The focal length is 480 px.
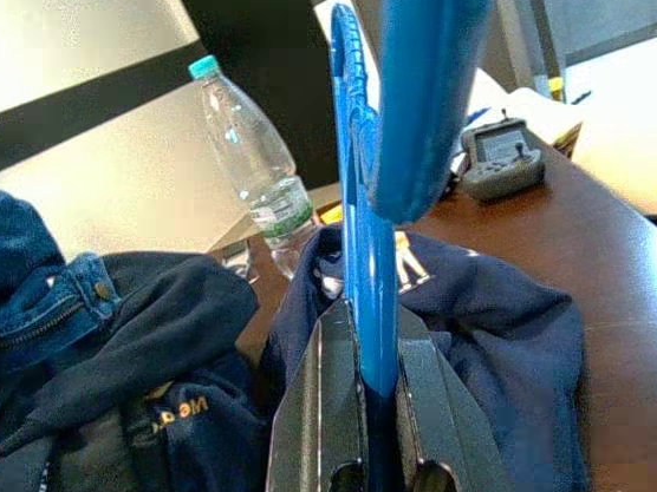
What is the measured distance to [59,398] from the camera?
0.843 ft

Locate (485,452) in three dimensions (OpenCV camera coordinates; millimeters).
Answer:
(22, 29, 68)

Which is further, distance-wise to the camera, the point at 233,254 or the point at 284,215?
the point at 233,254

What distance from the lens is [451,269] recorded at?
308mm

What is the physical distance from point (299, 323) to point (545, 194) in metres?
0.30

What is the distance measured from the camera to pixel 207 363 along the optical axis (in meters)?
0.31

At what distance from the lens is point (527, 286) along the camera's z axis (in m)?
0.29

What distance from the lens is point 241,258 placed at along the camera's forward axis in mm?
704

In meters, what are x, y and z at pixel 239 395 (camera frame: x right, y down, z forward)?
(-0.057, 0.096, 0.308)

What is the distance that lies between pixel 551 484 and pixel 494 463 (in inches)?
6.26

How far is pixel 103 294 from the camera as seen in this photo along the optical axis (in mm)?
339

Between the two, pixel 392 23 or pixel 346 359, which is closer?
pixel 392 23

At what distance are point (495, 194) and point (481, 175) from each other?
0.03m

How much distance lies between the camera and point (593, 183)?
44.3cm

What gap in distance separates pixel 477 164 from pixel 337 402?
0.49m

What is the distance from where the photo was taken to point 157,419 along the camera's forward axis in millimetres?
269

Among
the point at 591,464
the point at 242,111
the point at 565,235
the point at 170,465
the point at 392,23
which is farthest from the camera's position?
the point at 242,111
